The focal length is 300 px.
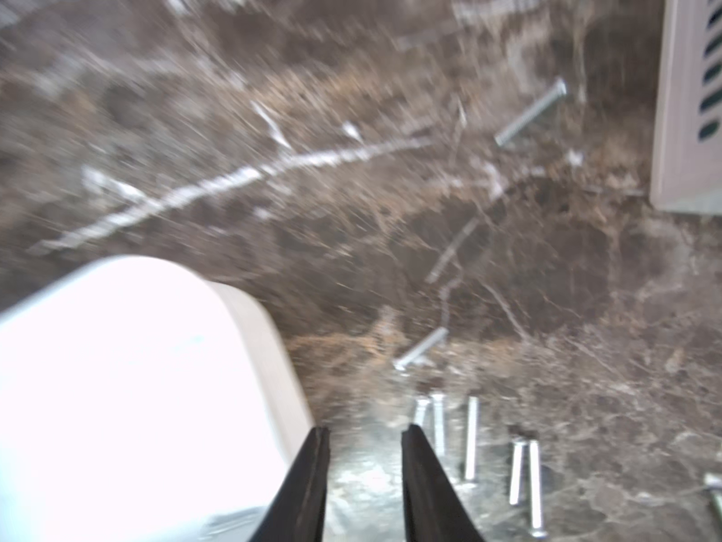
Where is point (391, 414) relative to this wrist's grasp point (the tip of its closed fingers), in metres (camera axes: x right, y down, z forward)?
(0.017, 0.025, 0.077)

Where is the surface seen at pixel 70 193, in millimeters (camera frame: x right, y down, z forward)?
(-200, -49, 208)

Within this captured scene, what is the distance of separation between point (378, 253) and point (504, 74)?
0.118m

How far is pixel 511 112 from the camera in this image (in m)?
0.171

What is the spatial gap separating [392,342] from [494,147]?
0.117 meters

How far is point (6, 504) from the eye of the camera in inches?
7.85

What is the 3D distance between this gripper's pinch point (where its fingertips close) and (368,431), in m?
0.085

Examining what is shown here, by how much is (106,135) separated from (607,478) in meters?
0.357

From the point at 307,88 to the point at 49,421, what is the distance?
0.262 meters

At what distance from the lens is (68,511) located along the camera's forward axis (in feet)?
0.634

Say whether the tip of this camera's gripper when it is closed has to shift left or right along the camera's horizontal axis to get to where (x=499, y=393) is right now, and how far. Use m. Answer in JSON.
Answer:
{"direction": "right", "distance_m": 0.075}

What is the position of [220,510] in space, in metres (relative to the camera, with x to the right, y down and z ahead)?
(-0.083, 0.132, 0.179)

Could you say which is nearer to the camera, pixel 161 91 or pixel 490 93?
pixel 490 93

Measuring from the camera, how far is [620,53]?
0.540 feet

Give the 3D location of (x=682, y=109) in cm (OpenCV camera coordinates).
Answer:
(15.5, -7.2, 14.7)

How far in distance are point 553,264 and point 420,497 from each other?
0.142 meters

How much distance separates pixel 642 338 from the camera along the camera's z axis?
0.515 ft

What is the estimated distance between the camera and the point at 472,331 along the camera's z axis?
16.8cm

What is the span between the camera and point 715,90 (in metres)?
0.132

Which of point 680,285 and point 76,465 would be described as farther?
point 76,465

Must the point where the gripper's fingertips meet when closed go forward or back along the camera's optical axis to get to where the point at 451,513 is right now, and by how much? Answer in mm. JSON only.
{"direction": "back", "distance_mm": 32}

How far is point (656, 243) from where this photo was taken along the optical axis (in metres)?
0.158

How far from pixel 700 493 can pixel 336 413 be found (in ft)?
0.608

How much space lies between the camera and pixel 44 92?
21.6cm
